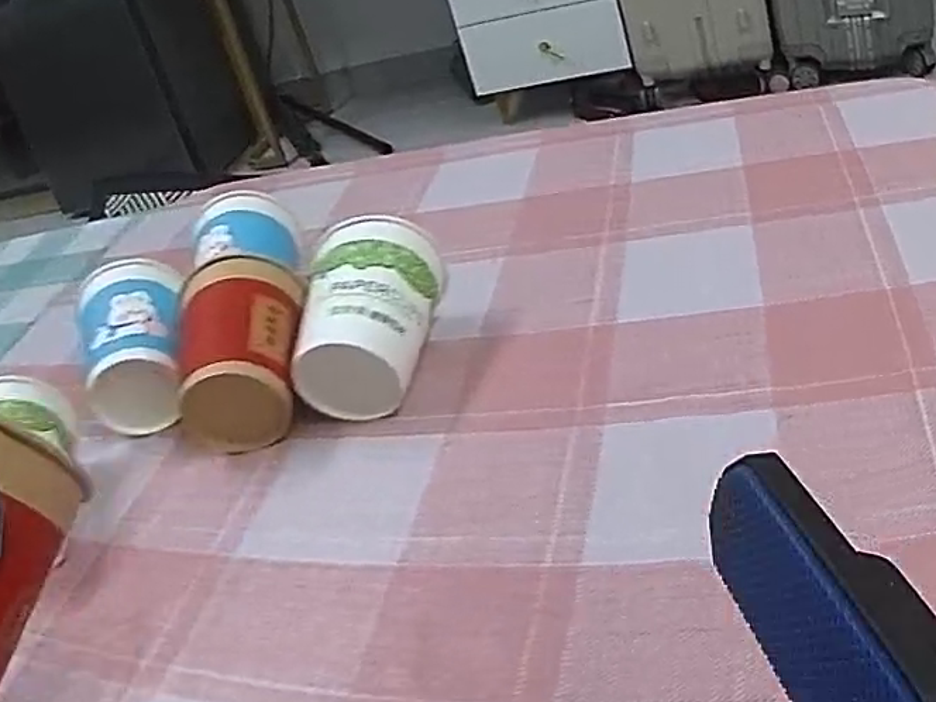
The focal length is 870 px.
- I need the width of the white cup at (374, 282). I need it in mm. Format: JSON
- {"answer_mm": 61}
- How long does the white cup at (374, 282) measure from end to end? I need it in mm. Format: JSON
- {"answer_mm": 104}
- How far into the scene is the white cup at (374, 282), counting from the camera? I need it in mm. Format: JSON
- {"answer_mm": 417}
